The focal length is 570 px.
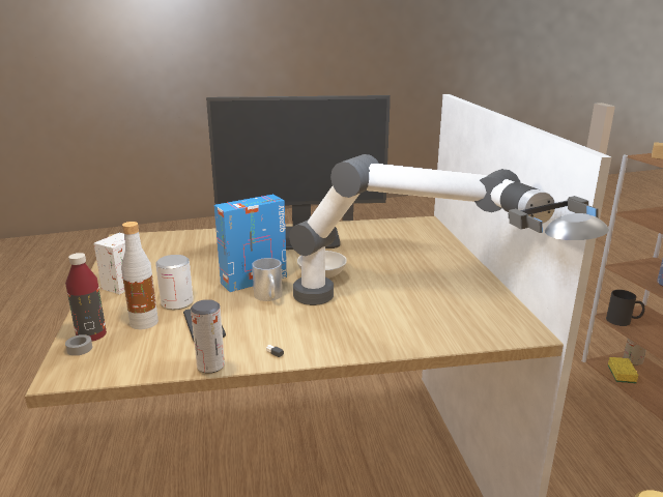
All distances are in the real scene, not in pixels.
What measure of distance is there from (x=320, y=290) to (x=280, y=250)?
175 millimetres

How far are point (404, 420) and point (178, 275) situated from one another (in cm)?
104.1

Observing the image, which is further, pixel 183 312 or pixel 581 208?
pixel 183 312

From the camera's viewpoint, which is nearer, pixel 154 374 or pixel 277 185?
pixel 154 374

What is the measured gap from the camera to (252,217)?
4.471 feet

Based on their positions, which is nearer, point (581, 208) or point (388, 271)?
point (581, 208)

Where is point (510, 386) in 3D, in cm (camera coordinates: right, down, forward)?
(44.9, 34.7, 144.0)

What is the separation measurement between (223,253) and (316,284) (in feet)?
0.787

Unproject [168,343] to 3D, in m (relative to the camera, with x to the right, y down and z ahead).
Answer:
(-0.337, 0.196, 1.185)

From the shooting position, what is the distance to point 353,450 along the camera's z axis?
1.826 metres

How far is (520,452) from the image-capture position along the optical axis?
140.7 centimetres

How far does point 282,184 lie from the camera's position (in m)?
1.651

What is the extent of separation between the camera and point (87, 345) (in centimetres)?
114.9

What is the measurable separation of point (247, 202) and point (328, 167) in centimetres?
35.0

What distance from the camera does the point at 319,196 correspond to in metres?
1.673

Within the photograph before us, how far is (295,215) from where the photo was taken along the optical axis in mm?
1701

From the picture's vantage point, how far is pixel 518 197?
3.492 feet
